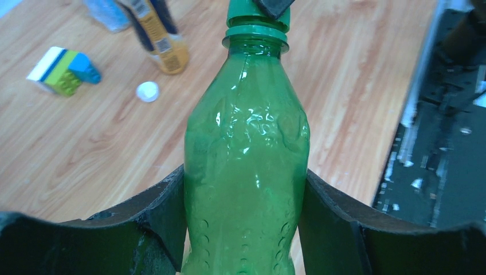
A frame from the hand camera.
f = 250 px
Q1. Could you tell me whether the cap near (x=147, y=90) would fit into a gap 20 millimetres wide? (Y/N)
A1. N.

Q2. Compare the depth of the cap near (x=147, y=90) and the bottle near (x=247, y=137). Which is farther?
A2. Given the cap near (x=147, y=90) and the bottle near (x=247, y=137), the farther one from the lens is the cap.

